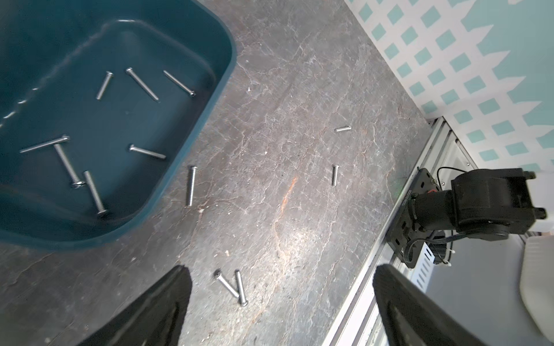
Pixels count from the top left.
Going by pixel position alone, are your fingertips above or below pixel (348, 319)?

above

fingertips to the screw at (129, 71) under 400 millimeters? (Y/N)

Y

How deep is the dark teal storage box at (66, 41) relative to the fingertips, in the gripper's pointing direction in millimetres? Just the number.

164

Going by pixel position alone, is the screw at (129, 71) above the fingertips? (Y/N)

Y

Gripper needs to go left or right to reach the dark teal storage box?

left

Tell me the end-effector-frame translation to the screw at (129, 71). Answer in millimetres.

170 to the left, 81 up and 180 forward

